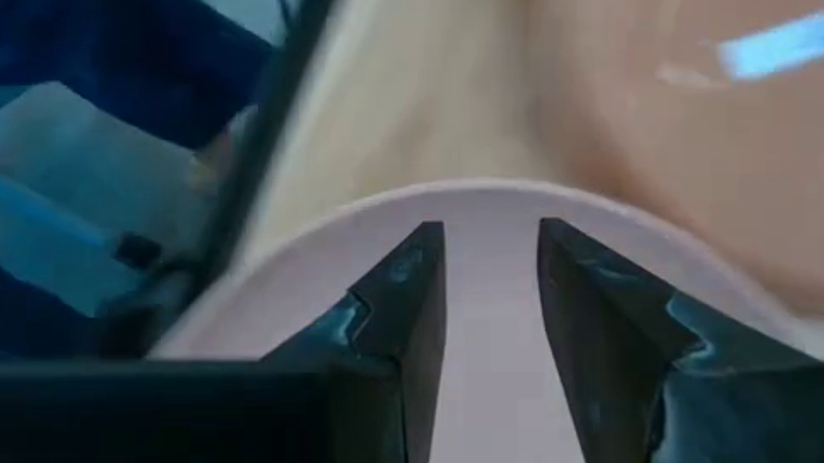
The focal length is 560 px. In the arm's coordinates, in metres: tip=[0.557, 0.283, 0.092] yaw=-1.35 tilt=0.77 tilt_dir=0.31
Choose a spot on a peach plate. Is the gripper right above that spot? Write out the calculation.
Peach plate: pixel (477, 238)
Where the gripper would land: (486, 311)
Error right in the image: about -0.002 m
Error up in the image: about 0.024 m
Image right, in the arm's axes = (cos(yaw), sin(yaw)) = (cos(-1.35), sin(-1.35)) = (0.219, -0.976)
Image up, in the arm's axes = (-sin(yaw), cos(yaw)) = (0.976, 0.219)
Move = error right * image right + error up * image up = -0.002 * (0.219, -0.976) + 0.024 * (0.976, 0.219) = (0.023, 0.007) m
Goal = tip + move = (0.557, 0.283) + (0.023, 0.007) = (0.580, 0.290) m
Distance to move = sqrt(0.023^2 + 0.007^2) = 0.024 m
Lined up (within 0.02 m)? 0.024 >= 0.02, so no
